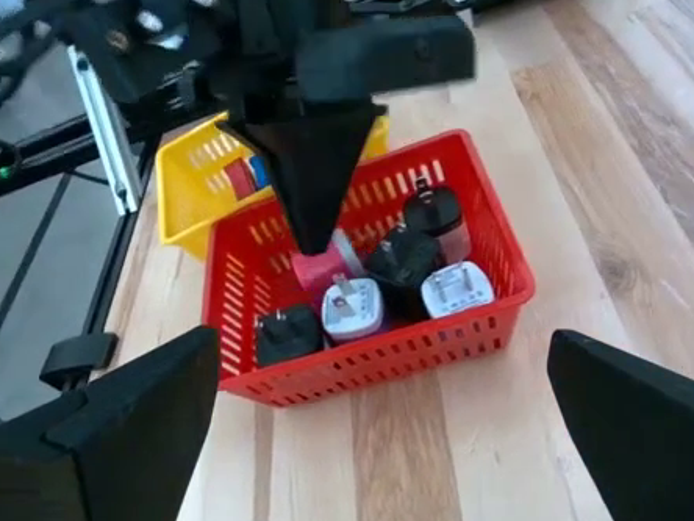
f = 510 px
Give the depth of the point at (7,177) relative to the camera.
[A] 55.7 cm
[B] 119.9 cm
=> A
Give the depth of the point at (22,402) relative to the camera.
[A] 546.1 cm
[B] 88.8 cm
[C] 298.1 cm
[D] 162.7 cm
=> D
Give the depth of the point at (163,470) relative to the camera.
[A] 8.0 cm
[B] 5.3 cm
[C] 12.1 cm
=> A
